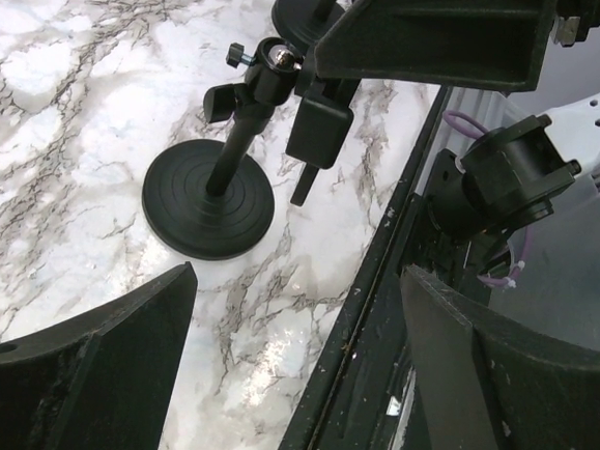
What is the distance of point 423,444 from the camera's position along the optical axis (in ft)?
1.122

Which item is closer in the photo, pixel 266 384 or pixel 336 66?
pixel 336 66

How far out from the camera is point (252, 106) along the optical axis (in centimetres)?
22.5

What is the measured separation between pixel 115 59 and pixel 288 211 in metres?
0.215

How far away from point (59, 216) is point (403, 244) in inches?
12.33

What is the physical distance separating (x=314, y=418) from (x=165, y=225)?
0.634ft

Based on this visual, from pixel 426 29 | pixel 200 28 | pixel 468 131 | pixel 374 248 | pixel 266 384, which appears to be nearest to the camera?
pixel 426 29

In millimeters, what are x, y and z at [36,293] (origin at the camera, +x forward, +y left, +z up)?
(283, 181, -47)

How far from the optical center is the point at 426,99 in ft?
1.795

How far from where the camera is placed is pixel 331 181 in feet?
1.389

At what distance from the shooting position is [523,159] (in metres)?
0.334

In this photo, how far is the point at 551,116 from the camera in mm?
332

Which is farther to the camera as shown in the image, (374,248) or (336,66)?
(374,248)

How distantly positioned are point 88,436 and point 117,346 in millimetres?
18

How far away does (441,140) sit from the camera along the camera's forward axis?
52.0cm

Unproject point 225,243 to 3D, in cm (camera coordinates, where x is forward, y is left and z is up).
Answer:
(33.3, 6.0, -1.5)

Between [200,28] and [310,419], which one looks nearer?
[310,419]

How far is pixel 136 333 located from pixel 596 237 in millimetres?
657

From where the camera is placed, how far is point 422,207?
17.86 inches

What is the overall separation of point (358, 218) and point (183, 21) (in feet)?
0.917

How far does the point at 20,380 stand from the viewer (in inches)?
2.51

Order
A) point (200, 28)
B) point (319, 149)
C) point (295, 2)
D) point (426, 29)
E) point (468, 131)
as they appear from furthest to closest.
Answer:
point (468, 131) > point (295, 2) > point (200, 28) > point (319, 149) > point (426, 29)

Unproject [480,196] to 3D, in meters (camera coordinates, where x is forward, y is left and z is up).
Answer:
(0.380, -0.172, 0.027)
